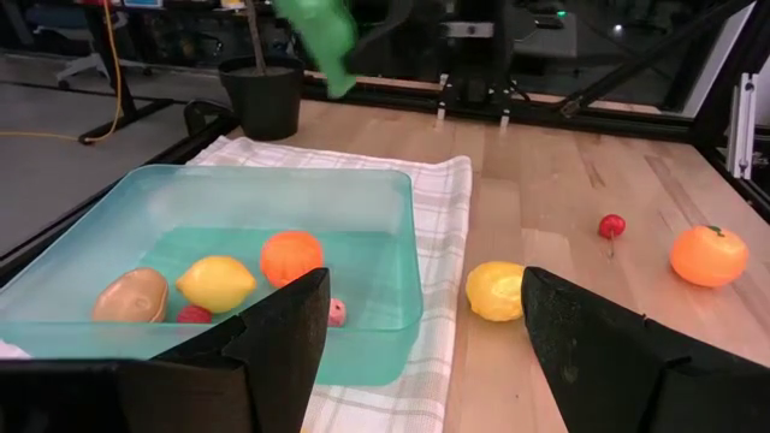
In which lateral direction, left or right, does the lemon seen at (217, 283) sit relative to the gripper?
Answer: left
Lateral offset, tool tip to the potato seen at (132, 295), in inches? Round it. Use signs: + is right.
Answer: -7
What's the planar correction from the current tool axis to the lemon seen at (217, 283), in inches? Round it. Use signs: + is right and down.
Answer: [-5, 3]
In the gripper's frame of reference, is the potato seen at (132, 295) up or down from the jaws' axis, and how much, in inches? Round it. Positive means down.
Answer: 3
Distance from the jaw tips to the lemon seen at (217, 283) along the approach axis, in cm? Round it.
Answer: 15
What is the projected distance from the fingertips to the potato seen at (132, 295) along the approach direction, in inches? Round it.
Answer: 5
